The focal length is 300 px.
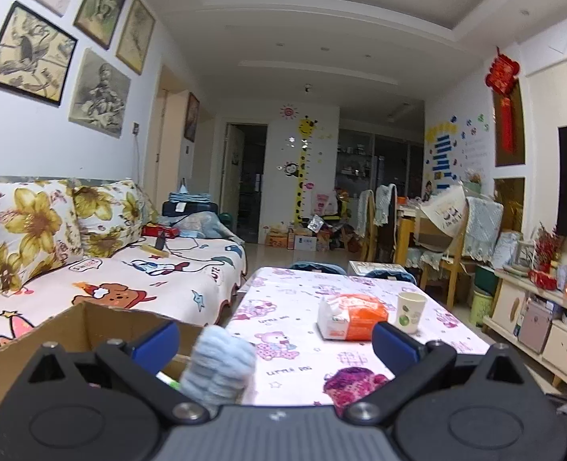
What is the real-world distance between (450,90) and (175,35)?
9.259 ft

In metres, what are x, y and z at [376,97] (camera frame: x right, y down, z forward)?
(1.240, -1.795, 3.597)

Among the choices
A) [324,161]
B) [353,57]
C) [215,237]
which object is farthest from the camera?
[324,161]

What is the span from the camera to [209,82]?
347.9cm

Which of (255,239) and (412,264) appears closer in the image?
(412,264)

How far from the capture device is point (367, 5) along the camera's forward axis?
1.790 metres

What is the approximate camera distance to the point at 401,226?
7.083 ft

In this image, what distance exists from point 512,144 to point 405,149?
3.392 metres

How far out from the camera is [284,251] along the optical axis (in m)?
4.091

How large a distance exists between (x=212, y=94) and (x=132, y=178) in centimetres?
239.0

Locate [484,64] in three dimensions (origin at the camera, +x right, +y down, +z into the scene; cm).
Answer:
(178.3, -152.1, 189.4)

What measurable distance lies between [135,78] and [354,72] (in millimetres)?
2321

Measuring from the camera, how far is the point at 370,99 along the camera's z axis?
371.2 centimetres

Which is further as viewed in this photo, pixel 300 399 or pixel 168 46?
pixel 168 46

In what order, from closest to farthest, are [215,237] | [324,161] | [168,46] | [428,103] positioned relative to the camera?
1. [215,237]
2. [168,46]
3. [428,103]
4. [324,161]

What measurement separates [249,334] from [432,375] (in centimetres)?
47.7

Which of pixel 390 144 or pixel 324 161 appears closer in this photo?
pixel 324 161

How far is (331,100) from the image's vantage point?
399.4cm

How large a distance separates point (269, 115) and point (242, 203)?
1.627 m

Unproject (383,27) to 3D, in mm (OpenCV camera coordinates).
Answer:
(821, -1689, 1950)

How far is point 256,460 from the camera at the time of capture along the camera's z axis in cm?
4.3

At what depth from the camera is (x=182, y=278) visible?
3.527ft

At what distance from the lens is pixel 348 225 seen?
170.94 inches
